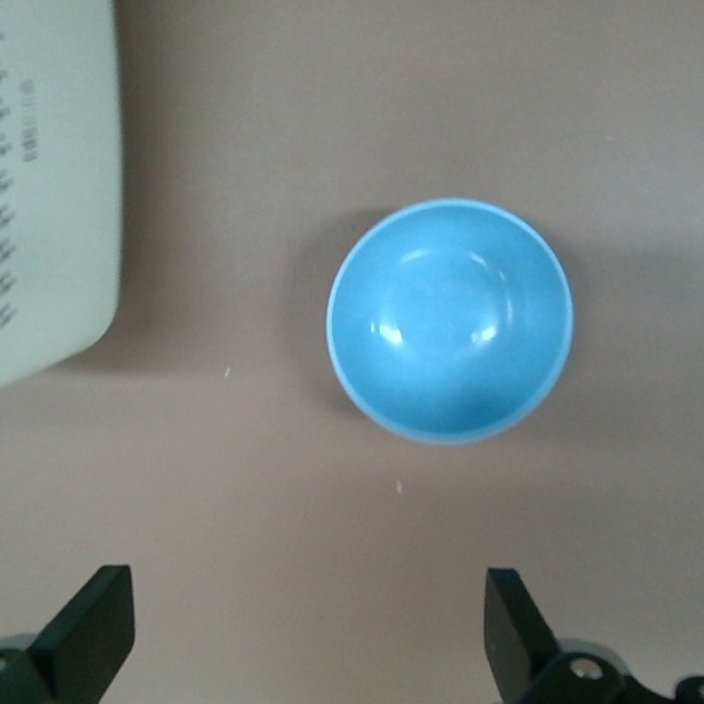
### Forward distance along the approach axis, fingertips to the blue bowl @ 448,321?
210mm in the pointing direction.

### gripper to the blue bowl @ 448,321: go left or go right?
Going by the photo, right.

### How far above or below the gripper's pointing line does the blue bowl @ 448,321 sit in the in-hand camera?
Offset is 78mm up.

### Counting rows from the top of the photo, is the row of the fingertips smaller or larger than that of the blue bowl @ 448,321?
The row number is larger for the fingertips.

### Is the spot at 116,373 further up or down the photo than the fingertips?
The spot at 116,373 is further up in the photo.

